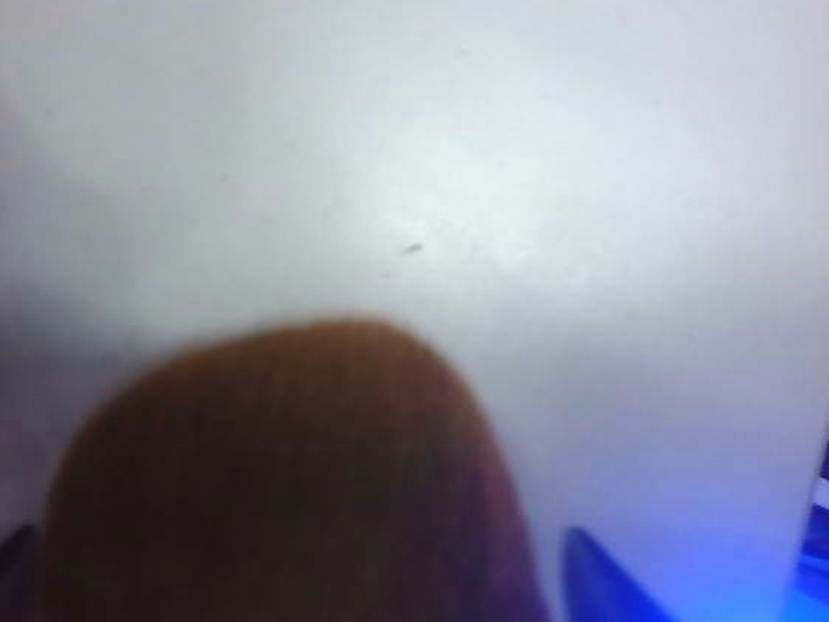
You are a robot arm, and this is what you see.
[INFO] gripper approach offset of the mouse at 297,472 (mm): 12
